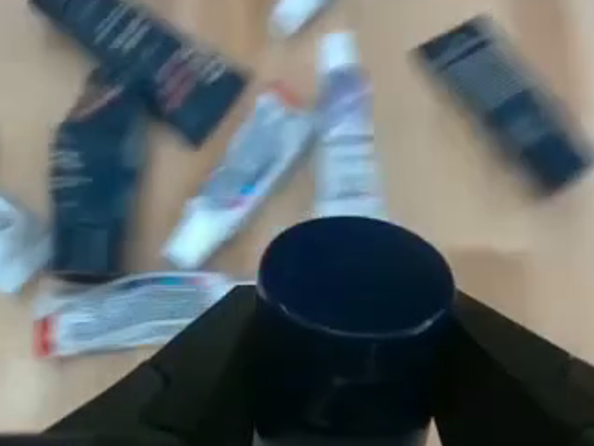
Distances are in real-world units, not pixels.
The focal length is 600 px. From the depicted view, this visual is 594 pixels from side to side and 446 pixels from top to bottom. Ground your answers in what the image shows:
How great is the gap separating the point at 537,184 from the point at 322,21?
14.0 centimetres

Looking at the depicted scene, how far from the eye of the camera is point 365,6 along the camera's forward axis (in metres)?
0.33

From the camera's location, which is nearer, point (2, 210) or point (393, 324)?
point (393, 324)

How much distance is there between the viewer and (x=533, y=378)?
7.0 centimetres

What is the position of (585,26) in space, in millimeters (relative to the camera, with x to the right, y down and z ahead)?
(169, -115, 345)

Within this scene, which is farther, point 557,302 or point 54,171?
point 557,302

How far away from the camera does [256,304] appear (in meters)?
0.09

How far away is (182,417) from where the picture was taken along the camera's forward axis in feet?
0.20

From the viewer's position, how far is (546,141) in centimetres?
29.0

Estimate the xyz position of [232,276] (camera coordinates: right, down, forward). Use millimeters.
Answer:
(-29, 24, 271)

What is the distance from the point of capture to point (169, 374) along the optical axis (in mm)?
71

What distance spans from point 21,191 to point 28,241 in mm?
29

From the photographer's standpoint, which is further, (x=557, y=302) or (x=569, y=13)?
(x=569, y=13)

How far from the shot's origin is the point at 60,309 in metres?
0.24

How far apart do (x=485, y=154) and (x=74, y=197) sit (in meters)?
0.20

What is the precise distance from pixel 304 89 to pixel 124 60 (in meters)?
0.09

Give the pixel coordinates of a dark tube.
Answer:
(354,341)

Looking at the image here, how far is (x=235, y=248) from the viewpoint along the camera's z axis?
275 mm
